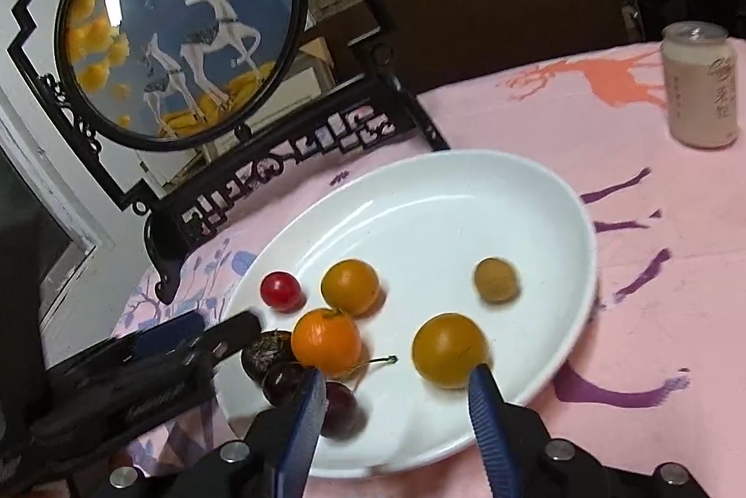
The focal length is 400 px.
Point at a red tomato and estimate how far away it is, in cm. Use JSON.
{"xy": [281, 290], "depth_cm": 27.7}
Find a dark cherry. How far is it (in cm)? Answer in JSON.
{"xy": [340, 409], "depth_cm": 19.6}
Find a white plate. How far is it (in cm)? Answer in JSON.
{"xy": [442, 196], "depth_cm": 30.8}
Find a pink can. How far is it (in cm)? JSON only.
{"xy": [700, 86], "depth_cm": 19.9}
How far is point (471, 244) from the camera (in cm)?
26.6
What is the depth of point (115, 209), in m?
1.109
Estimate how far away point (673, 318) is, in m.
0.168
